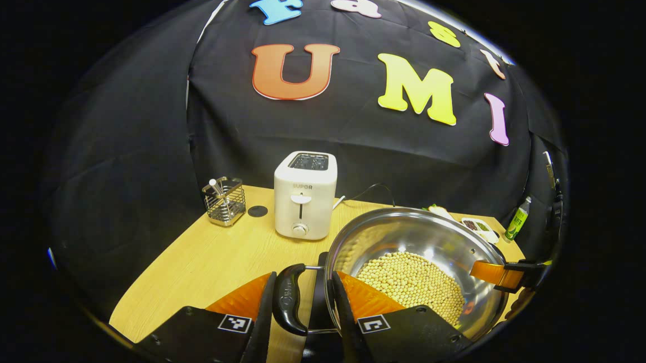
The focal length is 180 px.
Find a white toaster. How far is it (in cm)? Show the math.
Pixel: (304, 174)
Opposite edges: (274, 192), (333, 198)
Span in pixels = √((333 − 274)² + (198 − 192)²) = 59 px
True span ≈ 11.7 cm
Depth = focal length × true span ÷ span in pixels = 180 × 11.7 ÷ 59 = 35.7 cm
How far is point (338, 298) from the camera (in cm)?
10.5
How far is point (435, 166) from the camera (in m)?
0.58
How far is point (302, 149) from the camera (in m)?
0.68
